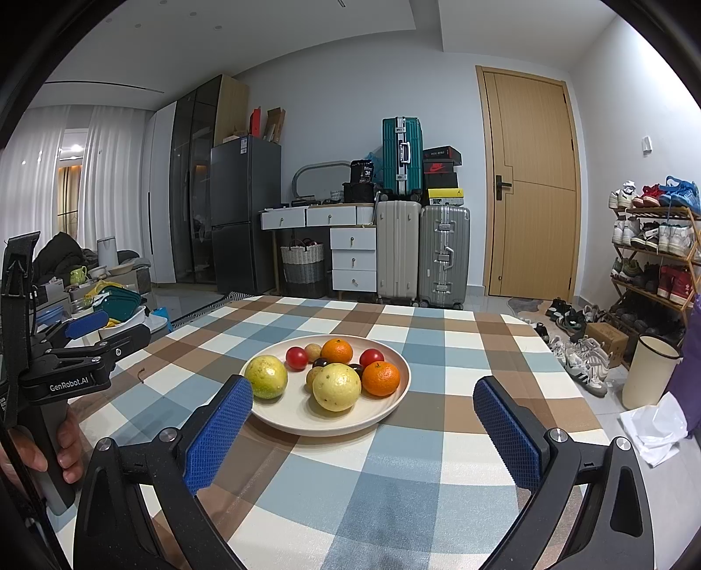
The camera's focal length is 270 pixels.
**Along the viewing direction, how far away is the spot at pixel (441, 98)?
A: 2.4 m B: 1.6 m**
A

**Along the viewing direction, how far away is the spot at pixel (547, 230)?
A: 1.3 m B: 2.6 m**
B

**Along the viewing direction, how far away is the spot at pixel (233, 112)?
A: 2.7 m B: 0.3 m C: 0.6 m D: 1.2 m**
A

**Along the viewing direction, how far away is the spot at pixel (195, 306)?
A: 1.3 m B: 2.6 m**
B

**Along the viewing direction, how far away is the spot at pixel (224, 473)?
A: 0.1 m B: 0.2 m**
B

**Along the viewing direction, how far away is the spot at pixel (479, 484)?
A: 0.3 m B: 0.5 m C: 0.2 m D: 0.1 m**
C

**What is the true 3D distance from the spot at pixel (441, 98) to the spot at pixel (224, 473)?
A: 1.7 m B: 3.5 m**
B

